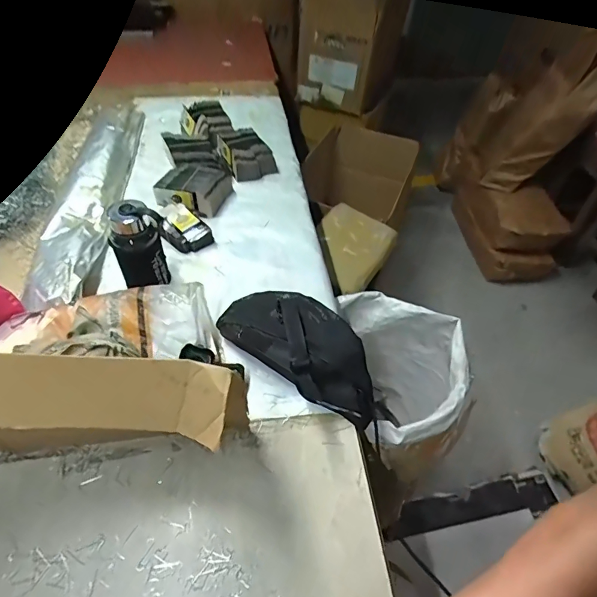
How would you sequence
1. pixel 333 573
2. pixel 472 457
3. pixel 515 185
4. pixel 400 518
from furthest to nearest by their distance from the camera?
pixel 515 185 > pixel 472 457 > pixel 400 518 > pixel 333 573

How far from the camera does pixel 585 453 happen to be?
1.18 metres

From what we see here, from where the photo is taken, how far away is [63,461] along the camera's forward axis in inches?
23.05

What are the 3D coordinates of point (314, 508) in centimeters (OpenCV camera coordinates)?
(2.1, 28.0, 54.3)

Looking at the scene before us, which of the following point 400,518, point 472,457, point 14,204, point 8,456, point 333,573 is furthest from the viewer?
point 472,457

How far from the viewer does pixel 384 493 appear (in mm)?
1238

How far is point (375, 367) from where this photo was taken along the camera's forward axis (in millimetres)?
1149

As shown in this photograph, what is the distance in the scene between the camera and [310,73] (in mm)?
1723

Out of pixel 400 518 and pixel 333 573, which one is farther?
pixel 400 518

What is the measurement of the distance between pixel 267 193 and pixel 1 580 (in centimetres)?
84.0

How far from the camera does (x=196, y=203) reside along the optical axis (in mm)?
918

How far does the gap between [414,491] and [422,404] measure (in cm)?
34.3

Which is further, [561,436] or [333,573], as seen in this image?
[561,436]

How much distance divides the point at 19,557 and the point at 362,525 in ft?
1.43

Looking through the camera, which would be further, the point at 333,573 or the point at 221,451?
the point at 221,451

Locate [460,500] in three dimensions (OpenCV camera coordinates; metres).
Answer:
(0.509, 0.631, 1.278)

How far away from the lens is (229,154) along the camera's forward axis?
103.5cm

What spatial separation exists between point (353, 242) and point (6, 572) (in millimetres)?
1013

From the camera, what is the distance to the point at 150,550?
0.52 meters

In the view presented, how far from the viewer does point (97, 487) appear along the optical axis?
0.56m

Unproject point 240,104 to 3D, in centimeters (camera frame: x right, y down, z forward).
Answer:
(-17.4, -58.5, 122.8)

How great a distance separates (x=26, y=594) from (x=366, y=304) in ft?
2.42

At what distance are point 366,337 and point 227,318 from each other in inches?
20.05
